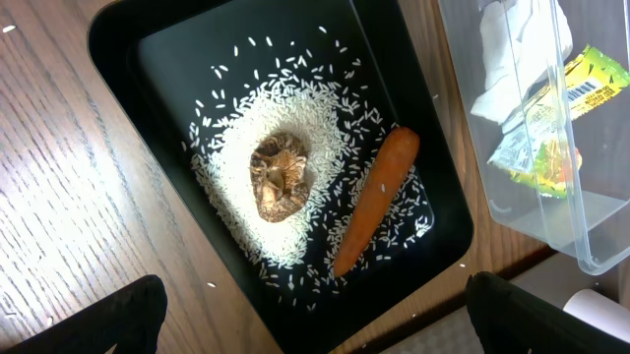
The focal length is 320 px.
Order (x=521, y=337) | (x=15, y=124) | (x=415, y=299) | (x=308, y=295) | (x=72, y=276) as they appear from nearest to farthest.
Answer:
(x=521, y=337) → (x=15, y=124) → (x=72, y=276) → (x=308, y=295) → (x=415, y=299)

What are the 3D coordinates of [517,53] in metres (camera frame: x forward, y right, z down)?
(0.224, 0.142, -0.088)

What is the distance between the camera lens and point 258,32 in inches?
8.94

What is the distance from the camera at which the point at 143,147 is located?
21.8 centimetres

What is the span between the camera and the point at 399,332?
12.59 inches

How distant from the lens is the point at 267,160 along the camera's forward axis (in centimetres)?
22.4

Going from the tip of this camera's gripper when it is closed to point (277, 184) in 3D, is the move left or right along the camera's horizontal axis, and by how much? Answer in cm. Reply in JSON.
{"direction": "left", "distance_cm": 2.7}

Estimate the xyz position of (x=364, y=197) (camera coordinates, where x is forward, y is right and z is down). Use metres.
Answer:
(0.259, 0.038, 0.016)

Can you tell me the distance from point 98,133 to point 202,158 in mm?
67

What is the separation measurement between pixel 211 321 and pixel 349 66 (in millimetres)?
234

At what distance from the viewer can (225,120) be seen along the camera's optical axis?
9.06 inches

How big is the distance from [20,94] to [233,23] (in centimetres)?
13.9

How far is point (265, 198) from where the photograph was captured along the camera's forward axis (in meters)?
0.230

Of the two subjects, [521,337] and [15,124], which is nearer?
[521,337]

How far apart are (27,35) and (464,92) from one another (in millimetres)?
323

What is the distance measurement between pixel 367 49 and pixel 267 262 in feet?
0.621

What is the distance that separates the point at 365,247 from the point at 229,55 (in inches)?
7.18

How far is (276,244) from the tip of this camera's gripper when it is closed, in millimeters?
168

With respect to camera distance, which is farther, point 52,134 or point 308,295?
point 308,295

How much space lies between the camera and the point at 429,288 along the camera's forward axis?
32.4 cm

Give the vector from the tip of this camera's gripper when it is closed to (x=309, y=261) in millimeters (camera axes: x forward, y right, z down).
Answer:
(177, -5, 37)

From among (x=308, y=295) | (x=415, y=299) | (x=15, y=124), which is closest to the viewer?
(x=15, y=124)

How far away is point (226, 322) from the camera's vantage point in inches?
10.34

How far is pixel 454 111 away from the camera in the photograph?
29.4 cm

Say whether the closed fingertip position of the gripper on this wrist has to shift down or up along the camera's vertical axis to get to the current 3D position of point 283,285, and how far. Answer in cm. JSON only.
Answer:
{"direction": "down", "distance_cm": 5.7}

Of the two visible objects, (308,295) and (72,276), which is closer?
(72,276)

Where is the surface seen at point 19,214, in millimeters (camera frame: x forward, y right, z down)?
(206, -194, 24)
